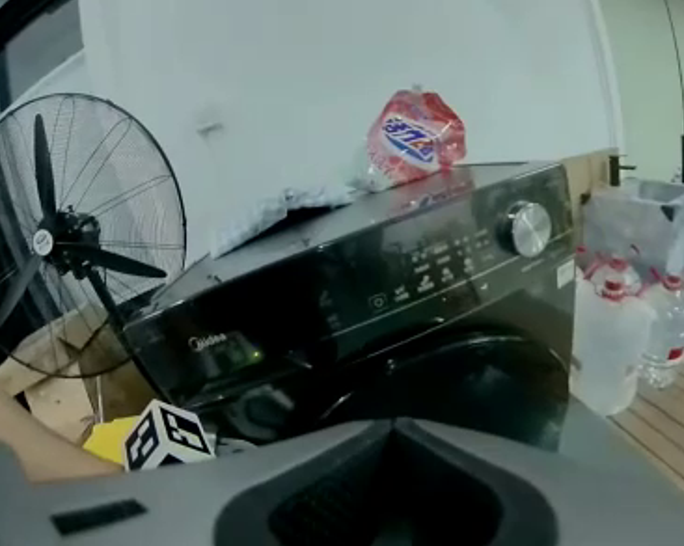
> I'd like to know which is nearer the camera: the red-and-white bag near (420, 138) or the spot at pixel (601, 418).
The red-and-white bag near (420, 138).
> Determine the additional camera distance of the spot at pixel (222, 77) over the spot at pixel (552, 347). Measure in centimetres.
47.2 cm.
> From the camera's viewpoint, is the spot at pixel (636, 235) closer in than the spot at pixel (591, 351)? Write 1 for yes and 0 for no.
0
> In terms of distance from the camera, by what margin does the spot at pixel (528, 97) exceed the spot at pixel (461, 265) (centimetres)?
69.8 cm.
